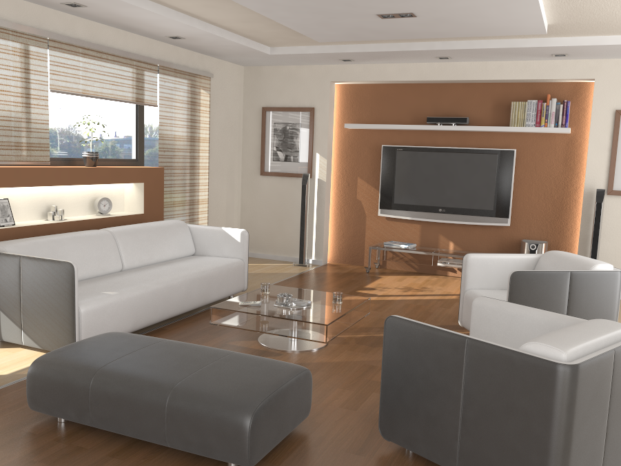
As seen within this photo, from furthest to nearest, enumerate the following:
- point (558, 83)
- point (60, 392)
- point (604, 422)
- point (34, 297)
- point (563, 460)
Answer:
1. point (558, 83)
2. point (34, 297)
3. point (60, 392)
4. point (604, 422)
5. point (563, 460)

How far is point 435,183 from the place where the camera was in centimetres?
733

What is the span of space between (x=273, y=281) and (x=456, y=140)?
2.76 metres

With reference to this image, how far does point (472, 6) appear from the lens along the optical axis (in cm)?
445

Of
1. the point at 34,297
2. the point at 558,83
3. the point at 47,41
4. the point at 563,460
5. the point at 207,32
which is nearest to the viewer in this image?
the point at 563,460

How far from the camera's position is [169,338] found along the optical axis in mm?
4535

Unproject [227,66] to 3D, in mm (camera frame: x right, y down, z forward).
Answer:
(-1041, -2079, 7672)

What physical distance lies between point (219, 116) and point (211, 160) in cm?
57

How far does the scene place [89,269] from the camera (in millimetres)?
4772

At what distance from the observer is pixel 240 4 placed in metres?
5.05

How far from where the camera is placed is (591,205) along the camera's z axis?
6524 millimetres

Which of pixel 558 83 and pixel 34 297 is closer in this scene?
pixel 34 297

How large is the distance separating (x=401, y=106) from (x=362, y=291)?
8.24ft

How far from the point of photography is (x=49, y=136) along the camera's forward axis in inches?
218

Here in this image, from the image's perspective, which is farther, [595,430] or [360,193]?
[360,193]

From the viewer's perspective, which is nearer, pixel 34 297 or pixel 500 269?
pixel 34 297

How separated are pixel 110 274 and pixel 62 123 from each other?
1.66 meters

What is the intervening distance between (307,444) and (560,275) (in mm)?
2305

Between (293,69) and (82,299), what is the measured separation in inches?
183

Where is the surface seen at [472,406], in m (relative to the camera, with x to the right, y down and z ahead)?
(0.68, 0.72, 2.53)

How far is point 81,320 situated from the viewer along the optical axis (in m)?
3.96

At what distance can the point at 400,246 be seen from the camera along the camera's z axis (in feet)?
23.9

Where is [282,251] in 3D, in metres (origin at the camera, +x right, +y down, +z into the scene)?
(-0.37, 0.25, 8.08)
